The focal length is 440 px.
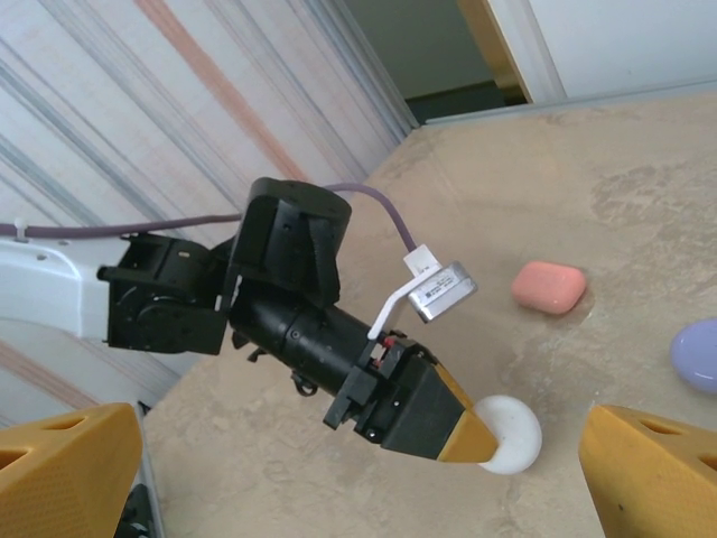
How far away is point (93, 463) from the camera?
3.13 inches

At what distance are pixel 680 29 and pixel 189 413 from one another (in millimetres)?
804

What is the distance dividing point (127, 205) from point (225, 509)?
0.484m

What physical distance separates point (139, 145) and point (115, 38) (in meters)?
0.154

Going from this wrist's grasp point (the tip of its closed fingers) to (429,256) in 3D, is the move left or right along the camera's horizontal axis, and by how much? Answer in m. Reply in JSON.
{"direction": "right", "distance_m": 0.047}

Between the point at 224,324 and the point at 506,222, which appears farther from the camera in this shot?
the point at 506,222

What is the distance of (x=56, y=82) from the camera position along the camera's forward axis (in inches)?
24.48

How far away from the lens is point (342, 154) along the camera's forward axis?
86.4cm

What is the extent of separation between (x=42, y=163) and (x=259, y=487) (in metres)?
0.552

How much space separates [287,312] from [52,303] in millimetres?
144

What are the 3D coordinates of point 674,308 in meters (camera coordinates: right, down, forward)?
(0.228, 0.030, 0.314)

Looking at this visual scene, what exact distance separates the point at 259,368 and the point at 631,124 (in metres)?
0.540

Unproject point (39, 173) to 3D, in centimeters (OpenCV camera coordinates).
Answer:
(-46.6, -13.7, 63.0)

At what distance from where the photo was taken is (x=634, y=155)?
0.448 m

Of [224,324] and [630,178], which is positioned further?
[630,178]

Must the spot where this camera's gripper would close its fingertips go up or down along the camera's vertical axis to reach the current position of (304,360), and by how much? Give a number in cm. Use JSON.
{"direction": "down", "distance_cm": 2.6}

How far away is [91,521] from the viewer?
0.079 metres

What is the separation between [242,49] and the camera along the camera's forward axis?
2.413ft

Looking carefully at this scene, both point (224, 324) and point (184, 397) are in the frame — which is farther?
point (184, 397)

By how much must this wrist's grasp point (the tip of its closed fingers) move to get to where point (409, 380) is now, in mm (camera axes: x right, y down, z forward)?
(30, 35, 179)

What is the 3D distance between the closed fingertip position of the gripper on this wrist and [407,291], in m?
0.194

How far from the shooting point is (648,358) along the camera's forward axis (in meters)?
0.301

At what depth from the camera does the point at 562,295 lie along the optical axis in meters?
0.359

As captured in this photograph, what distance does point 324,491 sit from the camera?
0.388 meters

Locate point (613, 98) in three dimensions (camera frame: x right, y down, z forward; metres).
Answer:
(0.315, -0.211, 0.540)

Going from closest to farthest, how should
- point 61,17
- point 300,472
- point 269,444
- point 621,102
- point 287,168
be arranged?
point 300,472, point 269,444, point 621,102, point 61,17, point 287,168

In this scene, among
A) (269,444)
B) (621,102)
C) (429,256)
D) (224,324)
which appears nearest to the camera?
(224,324)
